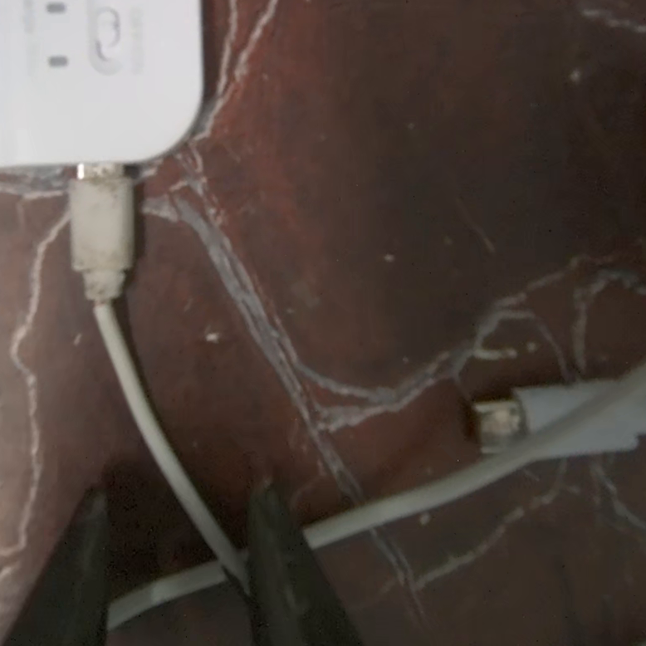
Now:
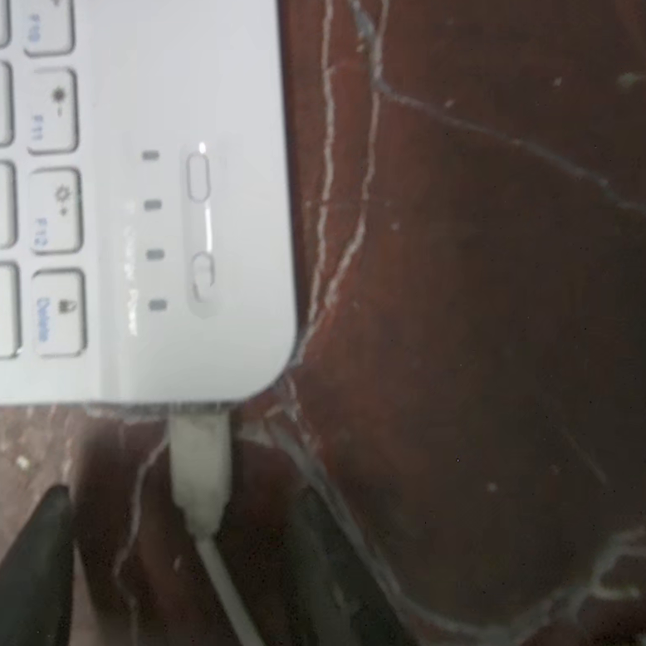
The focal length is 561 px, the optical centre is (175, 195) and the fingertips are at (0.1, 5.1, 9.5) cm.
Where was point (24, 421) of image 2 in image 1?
out of view
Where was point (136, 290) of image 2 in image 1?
[35, 46]
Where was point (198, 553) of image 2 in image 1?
[96, 320]
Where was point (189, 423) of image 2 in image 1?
[90, 186]
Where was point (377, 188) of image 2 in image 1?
out of view
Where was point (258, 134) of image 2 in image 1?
out of view
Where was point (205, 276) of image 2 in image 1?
[109, 32]
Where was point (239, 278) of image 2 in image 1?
[145, 34]
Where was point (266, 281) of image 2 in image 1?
[173, 35]
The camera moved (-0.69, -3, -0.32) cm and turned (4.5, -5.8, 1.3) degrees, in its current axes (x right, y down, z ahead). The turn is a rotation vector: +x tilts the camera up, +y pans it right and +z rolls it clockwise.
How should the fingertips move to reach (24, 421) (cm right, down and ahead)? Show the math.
Match in image 1: out of view, so can't triangulate
Depth by eye ≈ 10.3 cm
Right of the camera ≈ -2.8 cm
Down from the camera ≈ 3.9 cm
Offset = (right, down, depth) - fingertips = (-2.8, 3.9, 10.3) - (0.1, 5.1, 9.5) = (-2.9, -1.2, 0.8) cm
Would the fingertips close on that exact spot? maybe
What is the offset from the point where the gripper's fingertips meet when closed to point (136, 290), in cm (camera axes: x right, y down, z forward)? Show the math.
Match in image 1: (35, 46)
Lens distortion: small, but non-square pixels can throw off triangulation
Depth by eye ≈ 9.6 cm
Right of the camera = (x - centre x) × depth / focal length = (136 - 175) × 9.6 / 561 = -0.7 cm
Down from the camera = (y - centre y) × depth / focal length = (290 - 195) × 9.6 / 561 = 1.6 cm
Offset = (right, down, depth) - fingertips = (-0.7, 1.6, 9.6) - (0.1, 5.1, 9.5) = (-0.8, -3.5, 0.1) cm
Would the fingertips close on that exact spot? no
